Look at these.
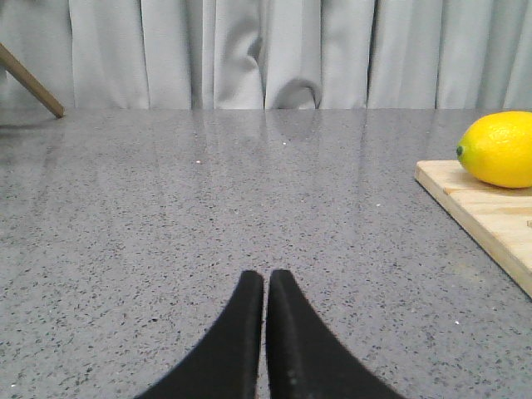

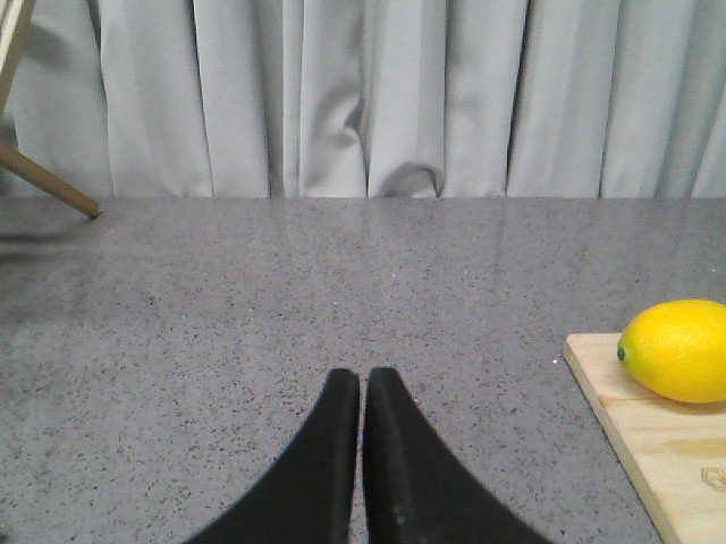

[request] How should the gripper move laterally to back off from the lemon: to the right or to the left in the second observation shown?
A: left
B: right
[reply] A: left
